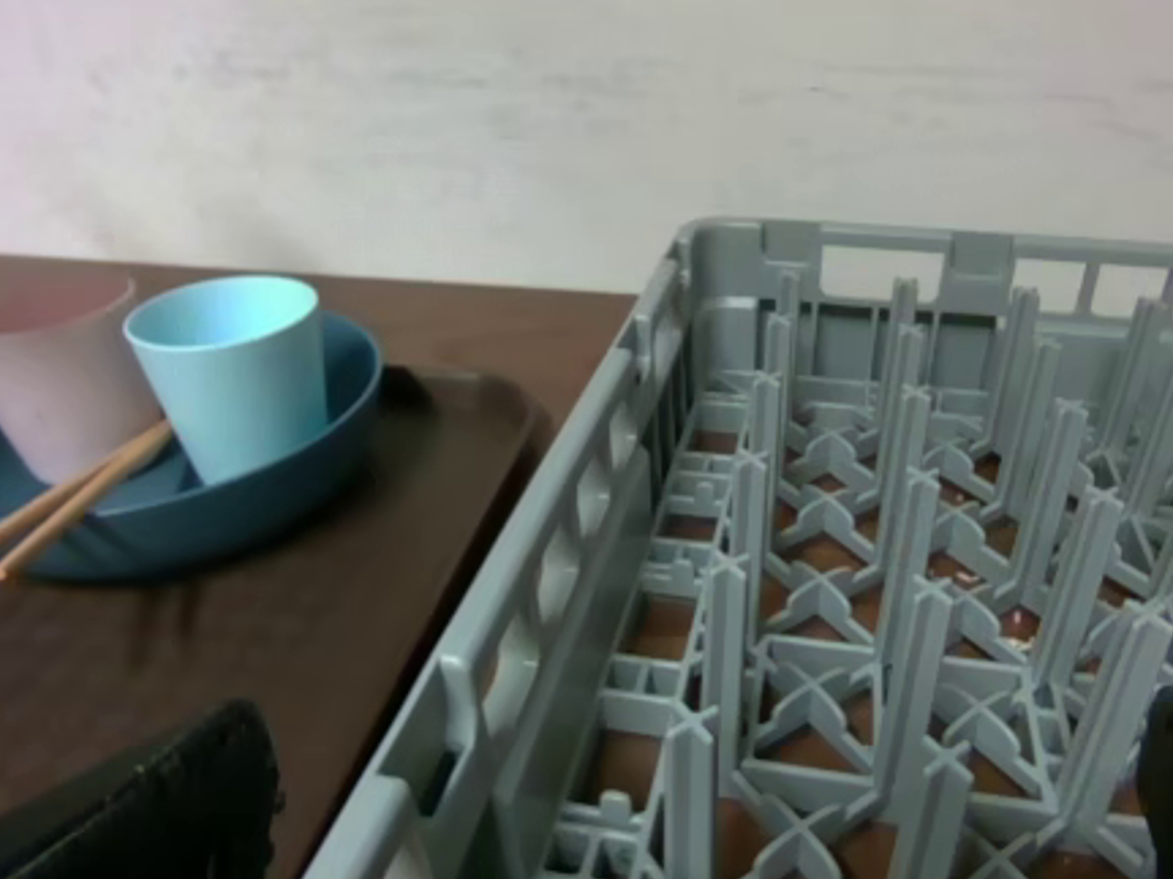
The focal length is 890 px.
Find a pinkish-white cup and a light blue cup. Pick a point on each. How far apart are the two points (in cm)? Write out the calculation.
Pinkish-white cup: pixel (36, 344), depth ~ 36.0 cm
Light blue cup: pixel (219, 317), depth ~ 39.9 cm
Difference in the image plane ~ 5.7 cm
Depth difference = 39.9 - 36.0 = 3.9 cm
Total distance = sqrt(difference in the image plane**2 + depth difference**2) = sqrt(5.7**2 + 3.9**2) = 6.9 cm
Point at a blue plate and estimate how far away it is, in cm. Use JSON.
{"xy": [170, 521], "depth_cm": 33.3}
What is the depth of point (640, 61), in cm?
54.8
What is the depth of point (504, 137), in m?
0.58
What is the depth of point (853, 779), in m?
0.26
